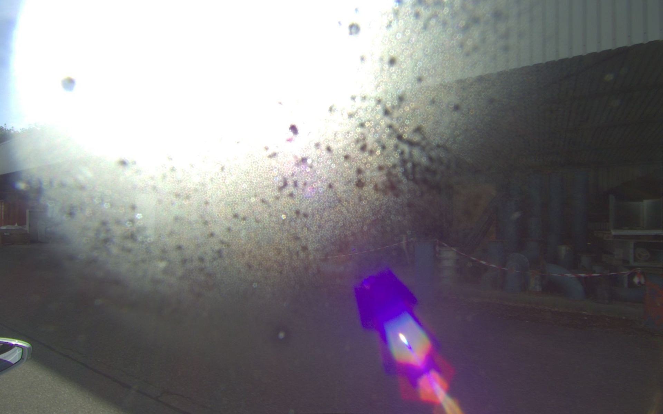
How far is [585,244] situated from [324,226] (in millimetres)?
6291

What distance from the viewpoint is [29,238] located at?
19348 millimetres

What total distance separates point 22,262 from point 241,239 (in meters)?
8.15

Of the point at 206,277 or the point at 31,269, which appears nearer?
the point at 206,277

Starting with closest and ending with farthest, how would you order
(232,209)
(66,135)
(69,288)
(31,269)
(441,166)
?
1. (69,288)
2. (31,269)
3. (232,209)
4. (66,135)
5. (441,166)

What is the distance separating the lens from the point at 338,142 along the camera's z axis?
1601cm

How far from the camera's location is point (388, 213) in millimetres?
22315

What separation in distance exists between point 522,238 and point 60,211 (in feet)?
70.0

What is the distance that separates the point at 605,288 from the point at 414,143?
35.2ft

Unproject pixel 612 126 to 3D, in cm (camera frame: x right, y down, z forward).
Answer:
(982, -294, 1187)

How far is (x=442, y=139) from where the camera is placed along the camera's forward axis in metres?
14.7

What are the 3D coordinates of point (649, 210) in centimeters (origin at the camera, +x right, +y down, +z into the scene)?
(660, -6, 705)

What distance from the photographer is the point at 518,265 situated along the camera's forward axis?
659 cm

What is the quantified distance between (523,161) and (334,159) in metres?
9.76

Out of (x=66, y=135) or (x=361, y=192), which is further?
(x=361, y=192)

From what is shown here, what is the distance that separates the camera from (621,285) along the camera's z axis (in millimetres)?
6501

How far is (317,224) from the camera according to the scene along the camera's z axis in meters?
8.35

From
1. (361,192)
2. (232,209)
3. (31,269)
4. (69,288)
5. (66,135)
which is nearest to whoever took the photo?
(69,288)

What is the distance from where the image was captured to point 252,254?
919 centimetres

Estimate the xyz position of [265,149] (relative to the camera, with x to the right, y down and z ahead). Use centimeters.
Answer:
(-353, -325, 1792)

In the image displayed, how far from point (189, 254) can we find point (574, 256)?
9.71m

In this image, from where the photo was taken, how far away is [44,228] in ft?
65.8

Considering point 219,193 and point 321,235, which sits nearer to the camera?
point 321,235
